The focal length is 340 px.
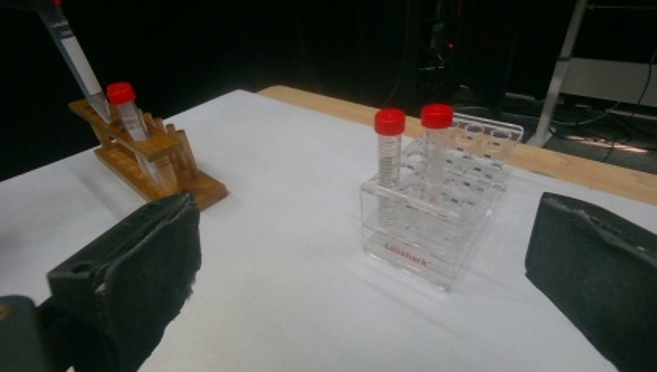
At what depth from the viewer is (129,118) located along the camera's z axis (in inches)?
12.44

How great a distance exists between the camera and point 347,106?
621mm

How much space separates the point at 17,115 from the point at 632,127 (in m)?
2.339

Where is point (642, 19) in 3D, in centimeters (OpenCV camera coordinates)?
(131.1, -69.2, 140.3)

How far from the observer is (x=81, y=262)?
5.6 cm

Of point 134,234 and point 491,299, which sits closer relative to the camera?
point 134,234

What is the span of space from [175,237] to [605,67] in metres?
1.727

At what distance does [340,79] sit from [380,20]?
34.4 centimetres

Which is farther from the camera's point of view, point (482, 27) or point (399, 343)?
point (482, 27)

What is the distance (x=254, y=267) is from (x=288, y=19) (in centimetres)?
150.1

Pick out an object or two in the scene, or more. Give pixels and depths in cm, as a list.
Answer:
- wooden rack (171, 144): 31.5 cm
- held tube (73, 53): 29.8 cm

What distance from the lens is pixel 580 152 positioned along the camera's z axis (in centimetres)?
146.6

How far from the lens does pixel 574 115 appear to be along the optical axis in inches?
68.26

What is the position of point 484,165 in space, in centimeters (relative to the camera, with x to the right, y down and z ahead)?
(12.8, -1.7, 27.6)

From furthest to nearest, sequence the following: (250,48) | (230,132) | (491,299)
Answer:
(250,48) → (230,132) → (491,299)

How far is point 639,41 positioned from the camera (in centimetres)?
144.1

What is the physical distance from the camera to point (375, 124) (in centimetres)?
23.0

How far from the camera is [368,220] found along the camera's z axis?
0.925ft
